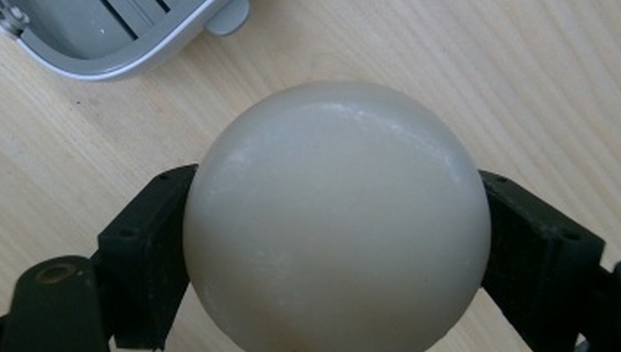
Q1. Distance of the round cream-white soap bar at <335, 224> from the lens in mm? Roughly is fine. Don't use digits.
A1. Seventy-five millimetres.

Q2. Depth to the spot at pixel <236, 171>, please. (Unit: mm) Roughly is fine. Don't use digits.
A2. Seventy-three millimetres.

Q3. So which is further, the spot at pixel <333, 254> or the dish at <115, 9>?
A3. The dish at <115, 9>.

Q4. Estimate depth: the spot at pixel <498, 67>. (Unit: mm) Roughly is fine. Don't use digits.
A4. One hundred ninety-seven millimetres.

